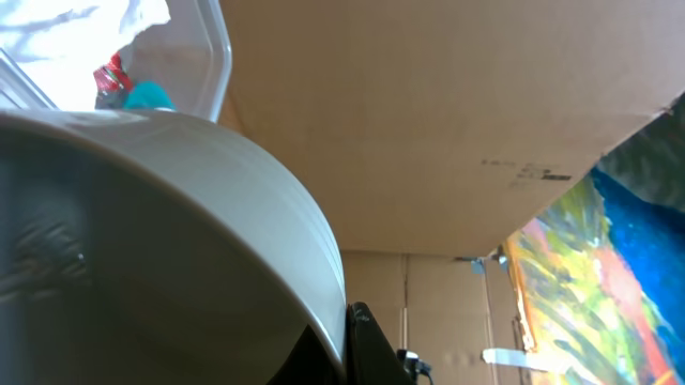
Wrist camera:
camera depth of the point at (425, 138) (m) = 0.711
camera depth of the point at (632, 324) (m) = 1.194
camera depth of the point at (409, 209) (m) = 0.980
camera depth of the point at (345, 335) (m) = 0.076
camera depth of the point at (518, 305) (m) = 1.180
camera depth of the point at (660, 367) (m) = 1.136
